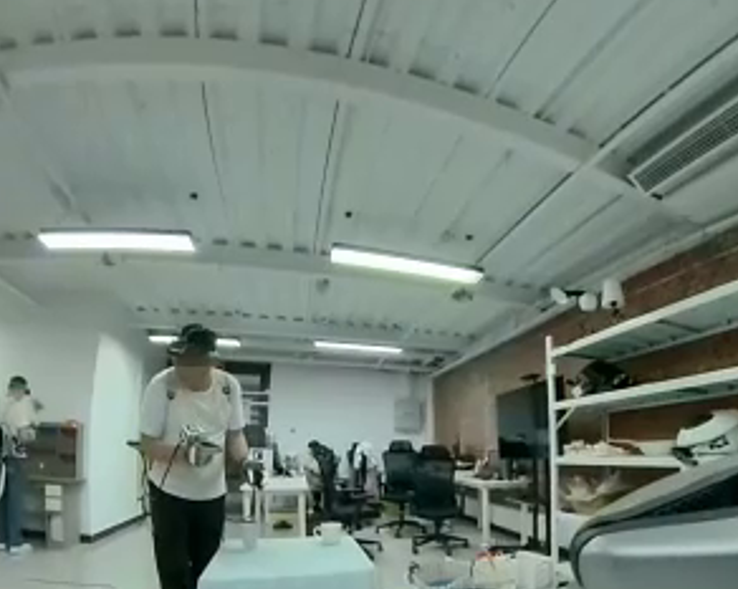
Of the point at column 587, row 441 and the point at column 329, row 357, the camera is farther from the point at column 329, row 357.
Between the point at column 274, row 405 and the point at column 211, row 534, the lens is nearest to the point at column 211, row 534.
The actual distance between the point at column 274, row 405 and the point at column 329, row 357 is close to 3.5 feet.
By my estimate, the point at column 428, row 109 is 6.3 feet from the camera.
The point at column 281, row 193 sits 9.9 feet from the camera.
The distance from the camera to the point at column 489, row 479 is 12.6 feet.
